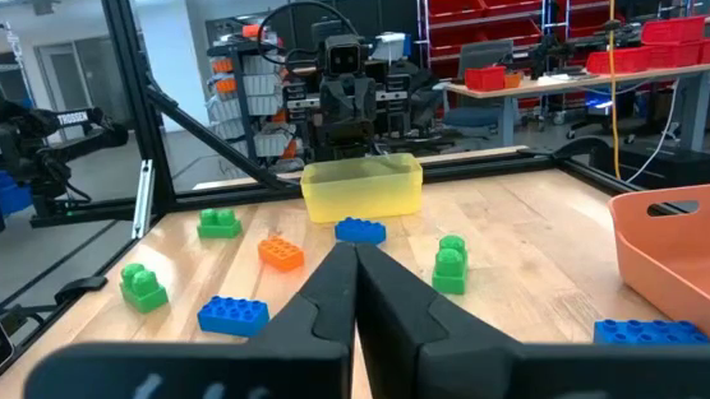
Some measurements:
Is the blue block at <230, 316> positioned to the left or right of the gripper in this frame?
Left, I think.
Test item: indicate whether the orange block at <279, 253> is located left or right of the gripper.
It's left for the orange block at <279, 253>.
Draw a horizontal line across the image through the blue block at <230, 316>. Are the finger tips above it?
Yes.
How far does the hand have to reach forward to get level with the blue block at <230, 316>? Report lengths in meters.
The blue block at <230, 316> is 0.231 m ahead.
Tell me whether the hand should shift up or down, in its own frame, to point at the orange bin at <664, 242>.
To aim directly at the orange bin at <664, 242>, the end effector must shift, in its own frame, down.
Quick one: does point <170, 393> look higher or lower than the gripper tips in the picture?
In the picture, point <170, 393> appears lower than the gripper tips.
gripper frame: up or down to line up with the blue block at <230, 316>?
To aim directly at the blue block at <230, 316>, the end effector must shift, in its own frame, down.
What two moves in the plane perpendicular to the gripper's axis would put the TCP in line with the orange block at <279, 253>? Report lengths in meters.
To center the orange block at <279, 253> on the tool axis, the gripper moves 0.050 m left and 0.198 m down.
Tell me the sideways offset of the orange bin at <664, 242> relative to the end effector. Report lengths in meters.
0.331 m right to line up with the orange bin at <664, 242>.
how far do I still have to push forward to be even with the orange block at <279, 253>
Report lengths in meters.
It's 0.351 m.
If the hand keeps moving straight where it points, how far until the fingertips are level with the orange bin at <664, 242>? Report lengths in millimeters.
Around 257 mm forward.
